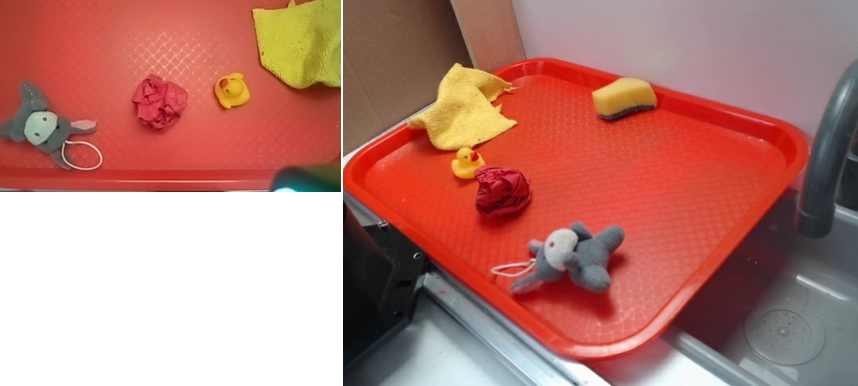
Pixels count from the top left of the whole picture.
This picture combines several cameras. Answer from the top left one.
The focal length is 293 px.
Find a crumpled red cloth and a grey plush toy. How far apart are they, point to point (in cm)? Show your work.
Crumpled red cloth: pixel (158, 102), depth: about 26.6 cm
Grey plush toy: pixel (37, 125), depth: about 28.1 cm
Offset in the image plane: about 12.0 cm
Depth offset = 28.1 - 26.6 = 1.5 cm
Straight-line distance = sqrt(offset in the image plane^2 + depth offset^2) = sqrt(12.0^2 + 1.5^2) = 12.1 cm
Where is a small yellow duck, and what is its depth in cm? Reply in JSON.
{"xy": [231, 91], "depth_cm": 29.0}
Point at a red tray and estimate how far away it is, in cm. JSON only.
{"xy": [162, 176], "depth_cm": 29.2}
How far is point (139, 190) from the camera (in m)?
0.289
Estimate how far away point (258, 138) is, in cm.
30.3
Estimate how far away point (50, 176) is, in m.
0.290
